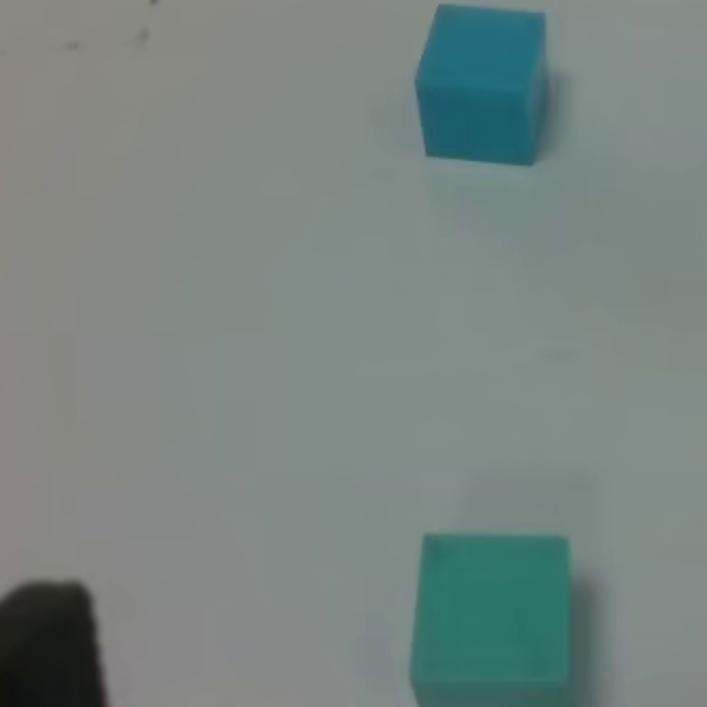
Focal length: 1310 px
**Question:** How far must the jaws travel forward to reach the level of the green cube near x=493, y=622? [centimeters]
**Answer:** 16.1

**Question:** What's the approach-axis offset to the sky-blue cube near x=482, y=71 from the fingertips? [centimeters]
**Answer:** 32.5

